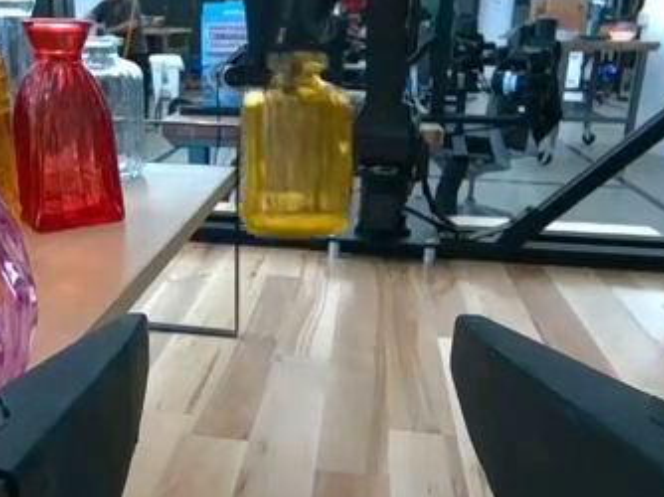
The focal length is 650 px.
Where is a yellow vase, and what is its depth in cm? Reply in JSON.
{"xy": [297, 114], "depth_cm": 33.6}
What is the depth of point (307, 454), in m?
0.402
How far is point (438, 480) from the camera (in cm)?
37.8
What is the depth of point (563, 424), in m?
0.075
